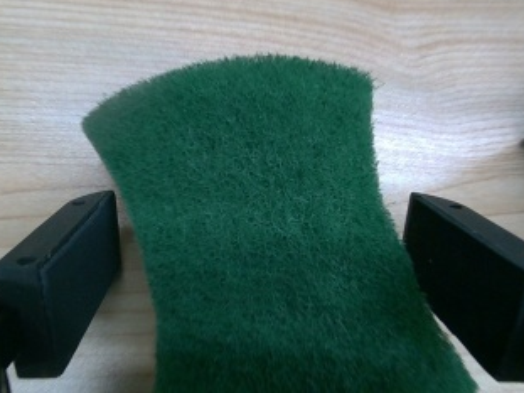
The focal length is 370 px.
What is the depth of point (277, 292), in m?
0.080
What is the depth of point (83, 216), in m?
0.076
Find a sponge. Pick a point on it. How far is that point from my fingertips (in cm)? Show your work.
Where the fingertips would meet: pixel (257, 215), depth ≈ 11.4 cm
Sponge: pixel (231, 140), depth ≈ 8.7 cm
Forward = object depth − fingertip depth = 8.7 − 11.4 = -2.7 cm
Right of the fingertips ≈ -0.8 cm
Down from the fingertips ≈ -1.9 cm
Total distance = √(forward² + right² + down²) = √((-2.7)² + (-0.8)² + (-1.9)²) = 3.4 cm
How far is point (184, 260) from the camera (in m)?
0.080
